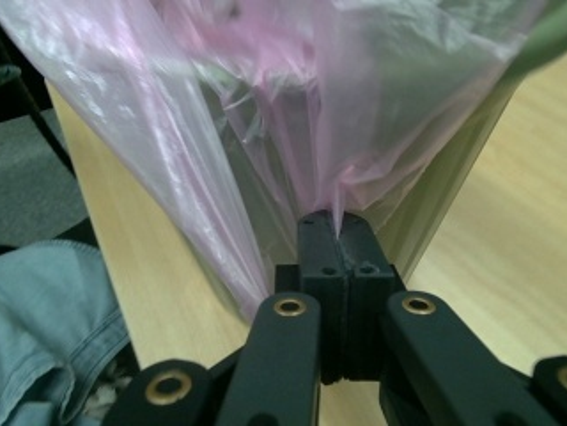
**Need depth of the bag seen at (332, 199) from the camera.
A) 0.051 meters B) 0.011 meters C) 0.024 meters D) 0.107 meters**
D) 0.107 meters

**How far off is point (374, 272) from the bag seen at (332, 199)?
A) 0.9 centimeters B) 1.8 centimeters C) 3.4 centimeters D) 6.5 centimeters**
C) 3.4 centimeters

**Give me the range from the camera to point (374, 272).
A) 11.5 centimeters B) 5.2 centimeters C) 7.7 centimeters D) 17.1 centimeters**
C) 7.7 centimeters

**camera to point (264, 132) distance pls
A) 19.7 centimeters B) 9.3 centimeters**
B) 9.3 centimeters

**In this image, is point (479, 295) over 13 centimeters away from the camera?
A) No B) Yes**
B) Yes

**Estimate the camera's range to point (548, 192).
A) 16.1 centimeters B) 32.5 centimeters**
B) 32.5 centimeters

